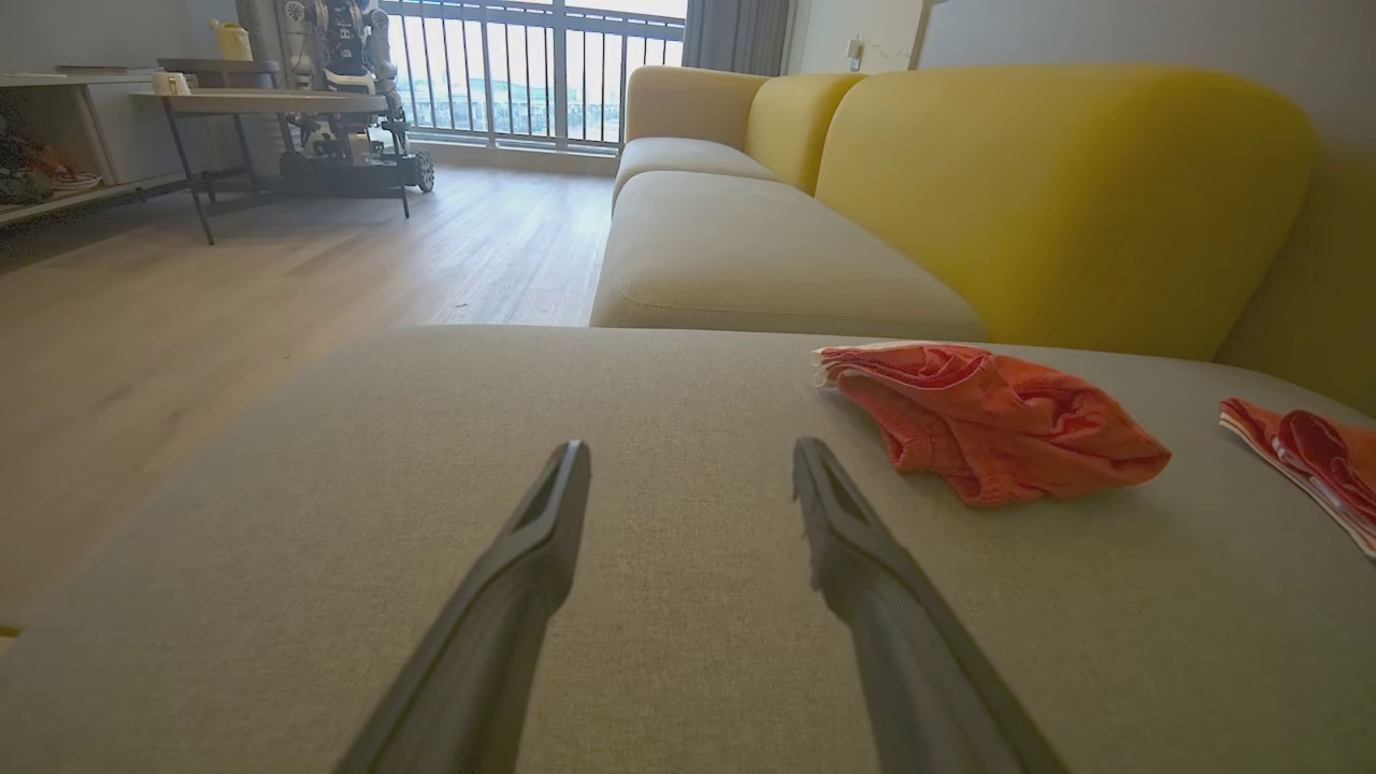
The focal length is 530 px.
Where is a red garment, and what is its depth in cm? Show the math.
Pixel: (991, 420)
Endpoints: (968, 503), (1006, 356)
Apparent size = √((1006 - 968)² + (503 - 356)²) = 152 px
Real size ≈ 9.0 cm
Distance = focal length · real size / apparent size = 530 · 9.0 / 152 = 31.4 cm
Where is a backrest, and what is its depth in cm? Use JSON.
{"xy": [1087, 186], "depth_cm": 64.2}
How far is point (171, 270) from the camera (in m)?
1.48
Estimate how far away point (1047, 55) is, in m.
1.07
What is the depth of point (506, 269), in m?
1.70
